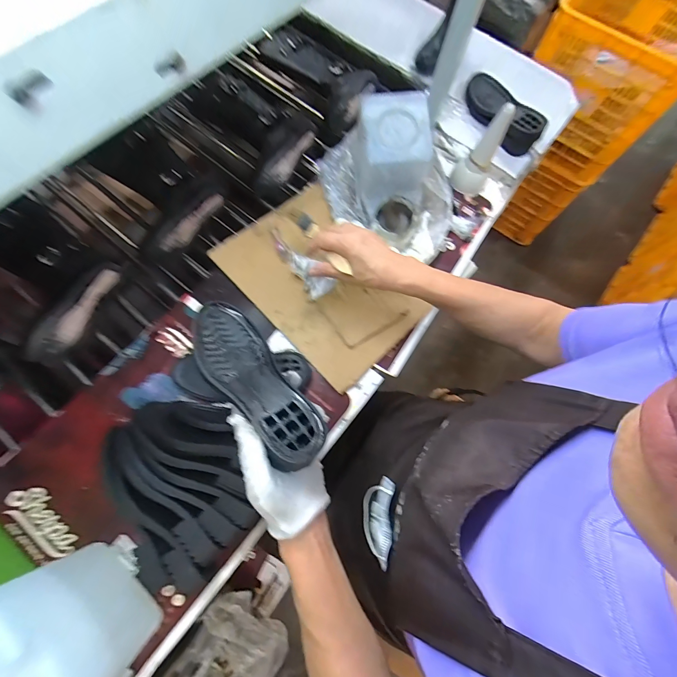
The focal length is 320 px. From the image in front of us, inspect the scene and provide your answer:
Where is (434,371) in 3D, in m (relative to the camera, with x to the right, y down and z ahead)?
(0.418, 0.144, 1.386)

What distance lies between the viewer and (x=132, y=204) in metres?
0.59

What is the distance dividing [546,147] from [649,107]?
547 mm

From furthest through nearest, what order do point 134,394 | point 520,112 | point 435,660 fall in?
point 520,112
point 134,394
point 435,660

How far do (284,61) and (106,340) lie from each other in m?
0.74

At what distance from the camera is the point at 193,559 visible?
14.06 inches

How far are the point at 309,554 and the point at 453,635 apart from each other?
129 millimetres

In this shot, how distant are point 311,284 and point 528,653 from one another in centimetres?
44.1

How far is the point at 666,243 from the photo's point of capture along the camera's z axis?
4.310 ft

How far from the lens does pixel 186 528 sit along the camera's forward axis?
364 mm

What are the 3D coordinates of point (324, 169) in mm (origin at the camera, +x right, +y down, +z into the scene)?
(-24, -300, 564)

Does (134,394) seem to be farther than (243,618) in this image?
No

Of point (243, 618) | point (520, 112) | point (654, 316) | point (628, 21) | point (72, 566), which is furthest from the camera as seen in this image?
point (628, 21)

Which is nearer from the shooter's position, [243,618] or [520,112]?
[520,112]

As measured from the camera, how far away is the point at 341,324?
1.635 ft

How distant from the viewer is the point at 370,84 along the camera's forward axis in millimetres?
712

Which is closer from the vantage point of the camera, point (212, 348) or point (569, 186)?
point (212, 348)

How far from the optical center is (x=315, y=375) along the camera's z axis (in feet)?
1.57

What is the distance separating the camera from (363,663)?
28.3 centimetres

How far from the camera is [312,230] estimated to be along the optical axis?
0.43 metres

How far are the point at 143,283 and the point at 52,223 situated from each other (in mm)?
176

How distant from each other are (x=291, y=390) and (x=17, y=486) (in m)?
0.42

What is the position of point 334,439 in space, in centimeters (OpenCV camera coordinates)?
(-0.6, 14.8, 46.1)
